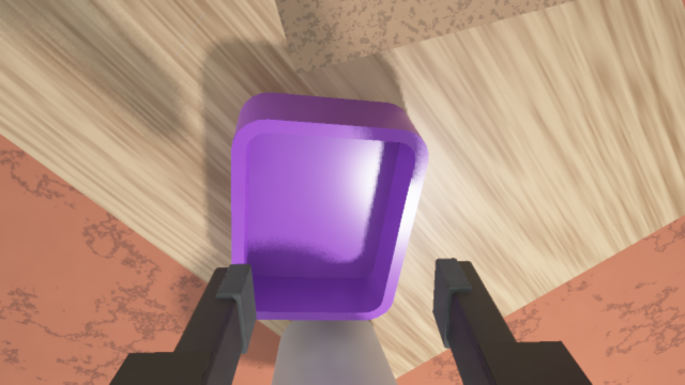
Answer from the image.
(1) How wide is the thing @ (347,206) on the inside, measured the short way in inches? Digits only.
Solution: 3
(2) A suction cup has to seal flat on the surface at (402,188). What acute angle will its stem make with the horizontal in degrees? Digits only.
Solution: 1
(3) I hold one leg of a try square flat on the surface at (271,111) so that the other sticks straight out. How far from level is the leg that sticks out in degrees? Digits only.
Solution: 0
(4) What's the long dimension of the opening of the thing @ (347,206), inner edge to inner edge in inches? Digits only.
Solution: 4
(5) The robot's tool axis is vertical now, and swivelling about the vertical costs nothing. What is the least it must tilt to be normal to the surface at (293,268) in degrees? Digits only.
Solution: 0
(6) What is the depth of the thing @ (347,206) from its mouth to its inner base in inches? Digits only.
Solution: 1
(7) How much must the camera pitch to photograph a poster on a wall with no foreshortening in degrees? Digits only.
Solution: 58
